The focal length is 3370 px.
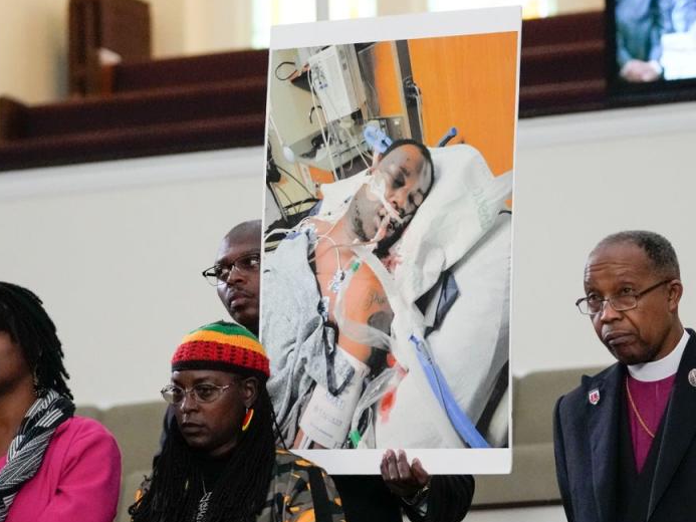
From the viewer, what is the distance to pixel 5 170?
11920 mm

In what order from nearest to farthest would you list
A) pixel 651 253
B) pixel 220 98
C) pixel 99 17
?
pixel 651 253 → pixel 220 98 → pixel 99 17

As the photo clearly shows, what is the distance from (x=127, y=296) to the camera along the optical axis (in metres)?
11.7

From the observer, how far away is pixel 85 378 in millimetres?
11641

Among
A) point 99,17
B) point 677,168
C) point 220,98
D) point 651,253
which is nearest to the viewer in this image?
point 651,253

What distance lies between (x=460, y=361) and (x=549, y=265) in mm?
4867

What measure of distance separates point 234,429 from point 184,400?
11cm

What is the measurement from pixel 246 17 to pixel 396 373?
12184 mm

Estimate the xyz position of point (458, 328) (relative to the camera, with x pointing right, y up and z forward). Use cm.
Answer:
(20, -12, 596)

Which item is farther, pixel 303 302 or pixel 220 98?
pixel 220 98

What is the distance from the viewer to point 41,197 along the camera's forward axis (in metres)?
11.9

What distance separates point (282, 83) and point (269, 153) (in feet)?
0.44

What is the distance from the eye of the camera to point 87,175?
463 inches

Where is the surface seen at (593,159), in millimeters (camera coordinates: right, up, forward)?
(787, 327, 10812)

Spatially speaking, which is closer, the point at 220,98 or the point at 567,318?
the point at 567,318

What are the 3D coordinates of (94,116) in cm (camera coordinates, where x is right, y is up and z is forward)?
(-109, 62, 1453)

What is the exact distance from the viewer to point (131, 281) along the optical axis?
1166 cm

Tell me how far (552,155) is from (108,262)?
174 centimetres

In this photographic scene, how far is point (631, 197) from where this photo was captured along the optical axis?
10.7m

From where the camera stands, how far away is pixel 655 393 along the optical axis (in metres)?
5.69

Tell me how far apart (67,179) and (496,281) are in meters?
6.00

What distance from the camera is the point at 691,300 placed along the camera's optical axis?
1050 cm

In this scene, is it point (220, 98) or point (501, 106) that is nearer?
point (501, 106)
